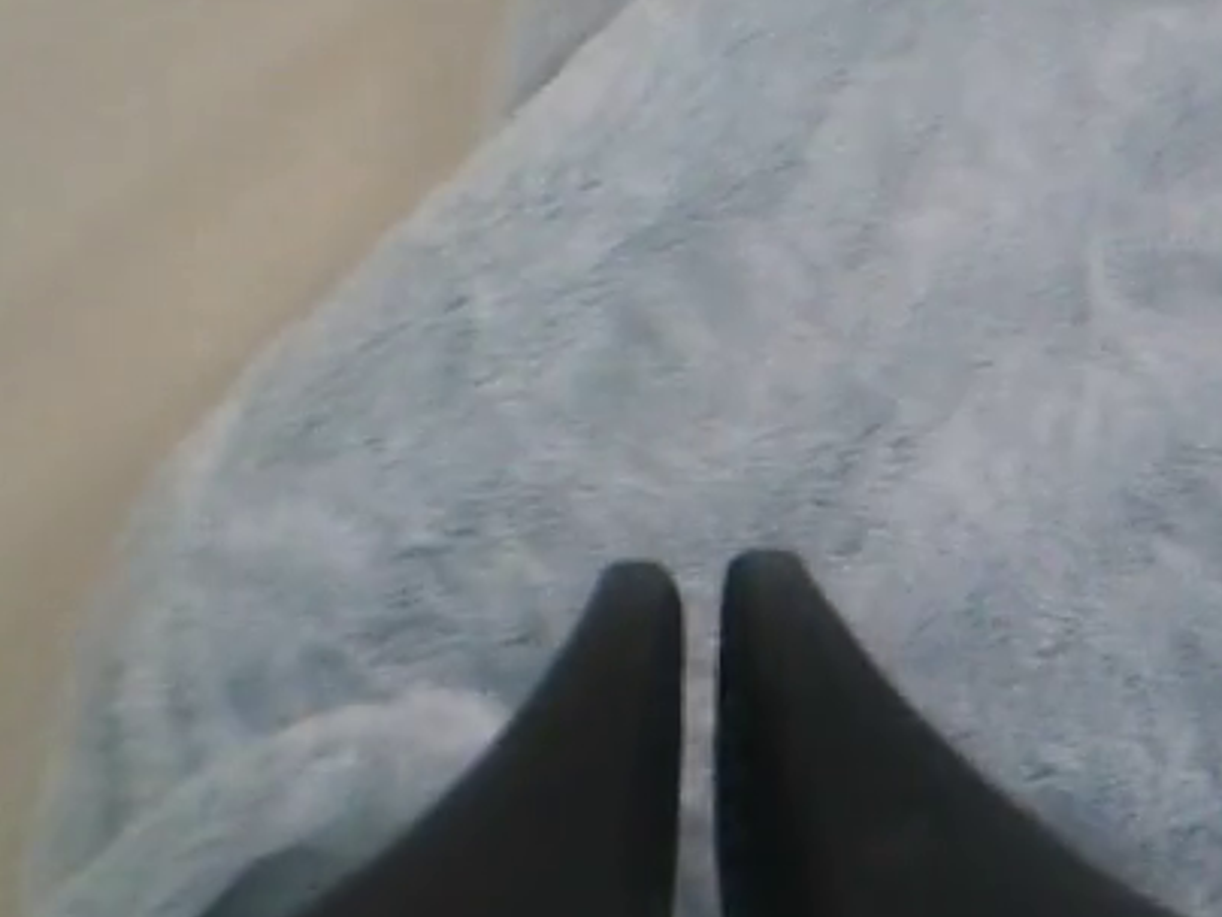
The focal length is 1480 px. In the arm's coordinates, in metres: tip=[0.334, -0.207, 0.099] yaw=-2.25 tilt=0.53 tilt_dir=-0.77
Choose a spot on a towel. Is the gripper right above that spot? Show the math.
Towel: at (1072, 180)
Where the gripper would land: (667, 667)
Gap right in the image: about 0.066 m
Gap up in the image: about 0.080 m
Image right, in the arm's axes = (cos(yaw), sin(yaw)) = (cos(-2.25), sin(-2.25)) = (-0.628, -0.778)
Image up, in the arm's axes = (-sin(yaw), cos(yaw)) = (0.778, -0.628)
Move = gap right * image right + gap up * image up = 0.066 * (-0.628, -0.778) + 0.080 * (0.778, -0.628) = (0.021, -0.102) m
Goal = tip + move = (0.334, -0.207) + (0.021, -0.102) = (0.355, -0.309) m
Distance to move = sqrt(0.021^2 + (-0.102)^2) = 0.104 m
Lined up (within 0.02 m)? 0.104 >= 0.02, so no
